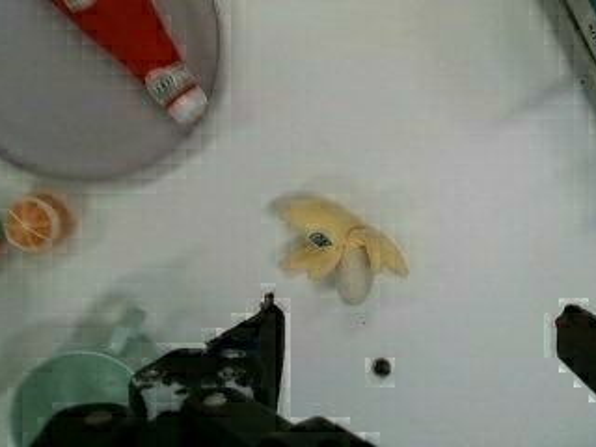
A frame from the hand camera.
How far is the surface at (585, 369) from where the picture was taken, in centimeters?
14.9 centimeters or so.

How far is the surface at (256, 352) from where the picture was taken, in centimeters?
12.3 centimeters or so.

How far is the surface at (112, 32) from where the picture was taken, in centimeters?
45.1 centimeters or so.

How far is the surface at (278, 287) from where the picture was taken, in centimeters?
52.8 centimeters or so.

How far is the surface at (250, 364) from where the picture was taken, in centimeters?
11.8 centimeters or so.

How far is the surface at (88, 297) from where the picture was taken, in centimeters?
52.5 centimeters or so.

